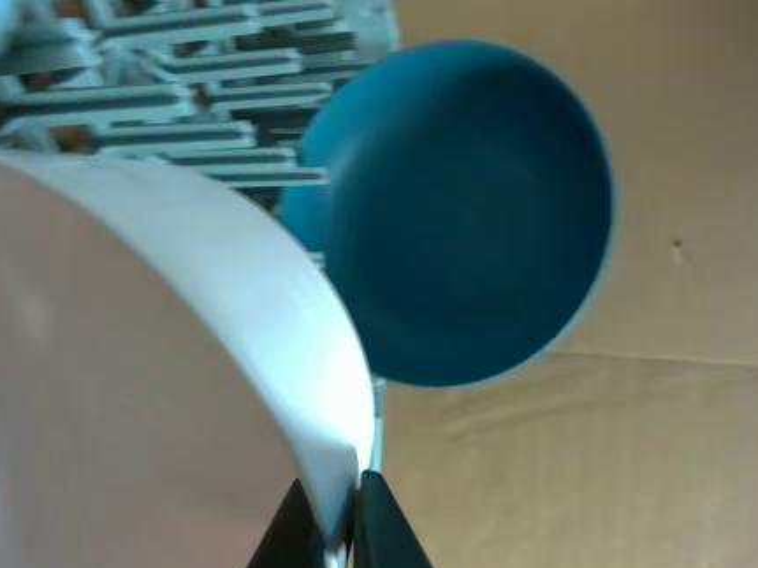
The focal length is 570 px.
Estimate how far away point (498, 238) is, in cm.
35.9
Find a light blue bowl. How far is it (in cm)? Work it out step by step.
Location: (458, 220)
Opposite edges: (374, 65), (543, 347)
Size in pixels = √((543 - 374)² + (347 - 65)²) = 329 px
Actual size ≈ 19.5 cm
Depth = focal length × actual size / size in pixels = 570 × 19.5 / 329 = 33.8 cm
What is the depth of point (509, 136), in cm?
33.8
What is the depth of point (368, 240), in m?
0.391
